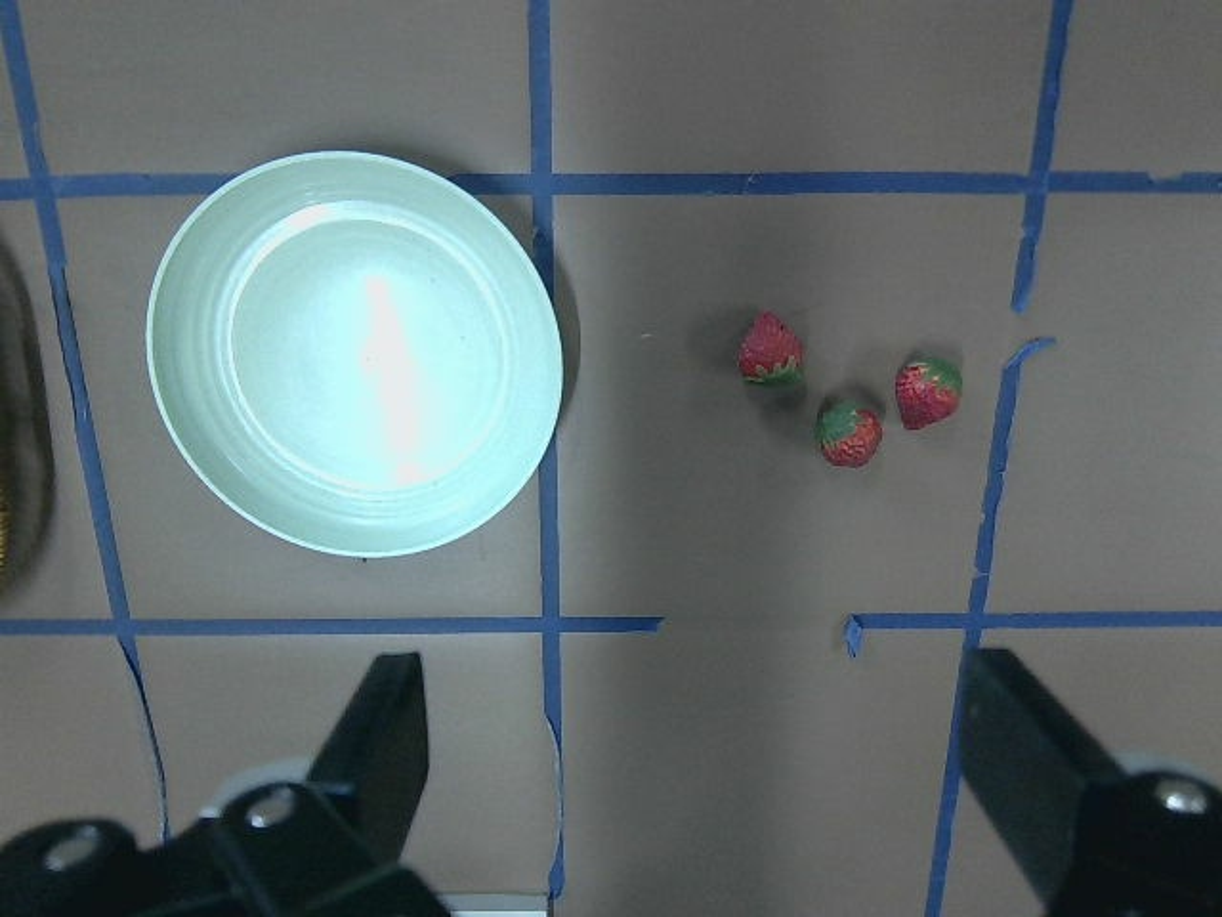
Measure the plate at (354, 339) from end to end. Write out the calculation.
Physical span ≈ 19.7 cm
Opposite edges: (203, 203), (505, 506)
Span in pixels = √((505 - 203)² + (506 - 203)²) = 428 px
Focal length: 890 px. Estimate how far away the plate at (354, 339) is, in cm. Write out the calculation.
Depth = focal length × physical span / span in pixels = 890 × 19.7 / 428 = 41.0 cm
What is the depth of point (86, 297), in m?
0.44
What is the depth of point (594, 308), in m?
0.45
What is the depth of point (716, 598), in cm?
49.7
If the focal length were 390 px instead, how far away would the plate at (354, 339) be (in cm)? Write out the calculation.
Depth = focal length × physical span / span in pixels = 390 × 19.7 / 428 = 18.0 cm
